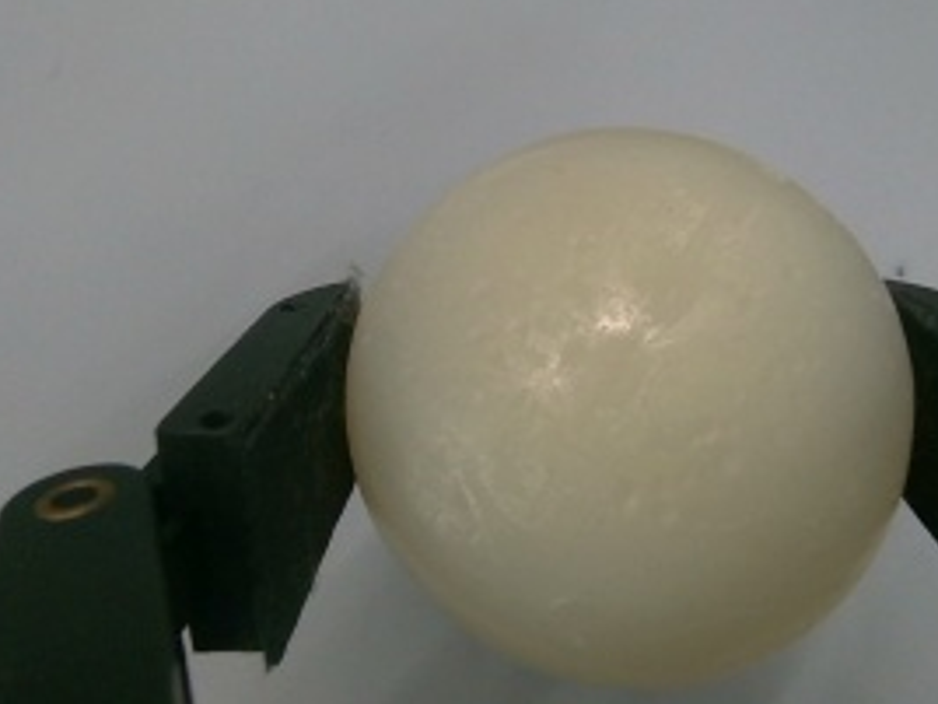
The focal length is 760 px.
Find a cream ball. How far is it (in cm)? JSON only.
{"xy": [631, 401], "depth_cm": 7.2}
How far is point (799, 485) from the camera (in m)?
0.07
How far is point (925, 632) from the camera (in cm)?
13.1
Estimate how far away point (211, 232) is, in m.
0.17
